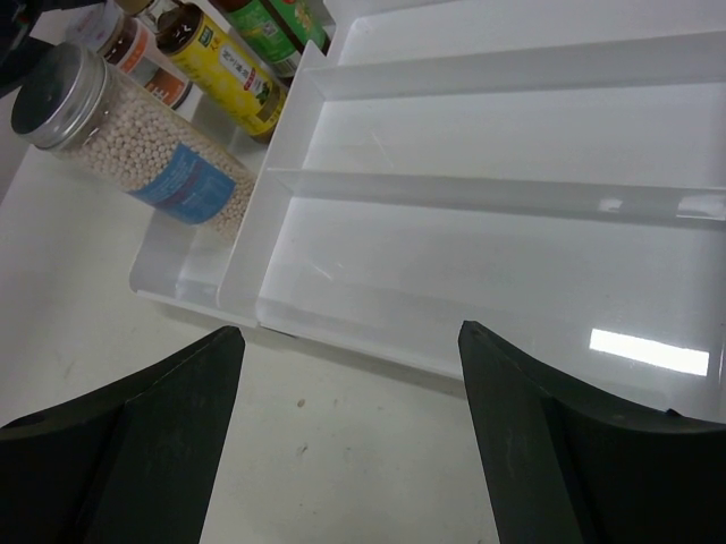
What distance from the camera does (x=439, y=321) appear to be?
0.819 feet

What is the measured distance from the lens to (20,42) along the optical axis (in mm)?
308

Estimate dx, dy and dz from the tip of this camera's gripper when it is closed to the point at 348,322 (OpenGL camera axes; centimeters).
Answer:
(-0.5, -0.9, -12.6)

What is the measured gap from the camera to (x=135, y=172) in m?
0.25

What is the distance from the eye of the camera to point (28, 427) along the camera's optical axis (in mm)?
67

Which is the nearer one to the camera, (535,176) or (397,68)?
(535,176)

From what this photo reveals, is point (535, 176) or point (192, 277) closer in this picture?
point (535, 176)

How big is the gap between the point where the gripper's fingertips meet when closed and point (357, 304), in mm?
127

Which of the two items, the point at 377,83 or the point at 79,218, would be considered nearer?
the point at 377,83

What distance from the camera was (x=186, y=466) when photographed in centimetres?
10.2

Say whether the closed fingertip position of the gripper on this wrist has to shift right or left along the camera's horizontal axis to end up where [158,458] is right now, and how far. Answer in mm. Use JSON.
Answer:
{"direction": "left", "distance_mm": 36}

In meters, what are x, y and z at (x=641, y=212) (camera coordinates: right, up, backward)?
(0.136, 0.031, -0.217)

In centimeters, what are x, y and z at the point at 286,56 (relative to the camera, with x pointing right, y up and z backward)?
(-5.8, 16.3, -32.9)

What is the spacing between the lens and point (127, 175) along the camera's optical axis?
25.2cm

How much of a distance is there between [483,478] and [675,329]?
113 mm

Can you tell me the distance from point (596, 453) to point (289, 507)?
236mm

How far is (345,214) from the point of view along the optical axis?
0.30 meters

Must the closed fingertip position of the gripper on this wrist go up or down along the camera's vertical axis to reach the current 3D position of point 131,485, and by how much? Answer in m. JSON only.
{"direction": "down", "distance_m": 0.018}

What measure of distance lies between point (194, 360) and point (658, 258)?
0.21 meters

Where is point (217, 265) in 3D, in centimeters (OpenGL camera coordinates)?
(-11.4, 0.8, -34.4)

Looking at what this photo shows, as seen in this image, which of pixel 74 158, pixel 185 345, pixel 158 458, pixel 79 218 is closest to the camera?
pixel 158 458

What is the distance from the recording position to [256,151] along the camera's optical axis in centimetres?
36.5

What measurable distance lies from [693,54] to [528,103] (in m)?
0.08

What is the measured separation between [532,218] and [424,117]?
10.5 centimetres

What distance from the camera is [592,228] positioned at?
0.23 metres

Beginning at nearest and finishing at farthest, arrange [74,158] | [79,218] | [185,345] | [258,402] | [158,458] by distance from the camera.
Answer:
[158,458] → [74,158] → [258,402] → [185,345] → [79,218]

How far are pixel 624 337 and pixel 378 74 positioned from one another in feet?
0.73
